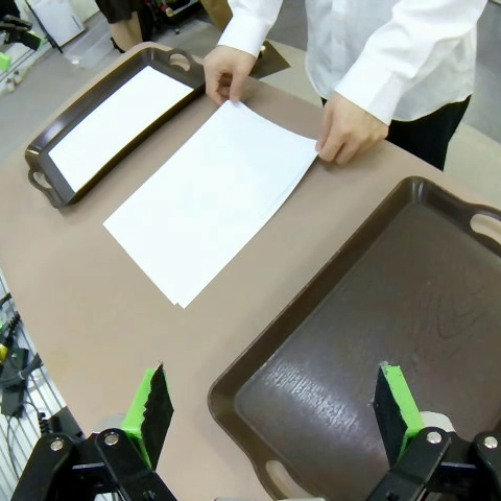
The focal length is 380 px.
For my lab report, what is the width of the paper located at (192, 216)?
30.5 cm
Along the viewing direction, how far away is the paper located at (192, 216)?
53.9 cm
